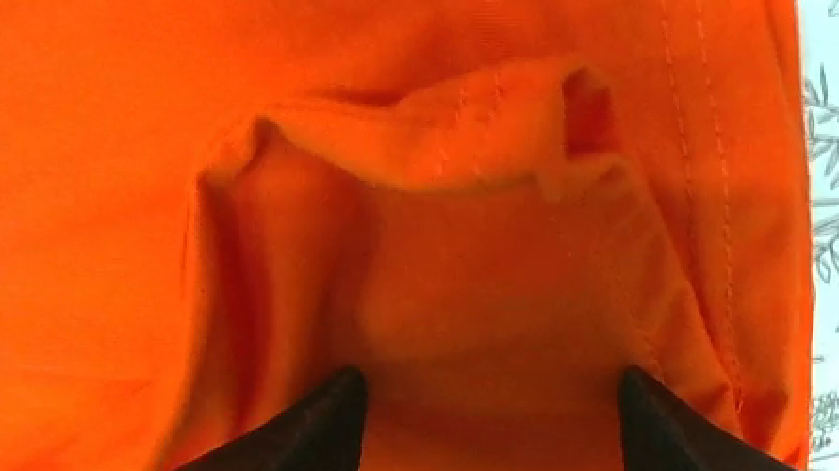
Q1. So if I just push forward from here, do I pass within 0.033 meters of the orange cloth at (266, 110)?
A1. No.

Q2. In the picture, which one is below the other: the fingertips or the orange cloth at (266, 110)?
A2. In the picture, the fingertips are below the orange cloth at (266, 110).

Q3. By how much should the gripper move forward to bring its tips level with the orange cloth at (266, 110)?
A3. 25 millimeters ahead.

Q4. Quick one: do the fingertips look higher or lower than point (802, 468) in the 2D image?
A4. The fingertips are higher in the 2D image.

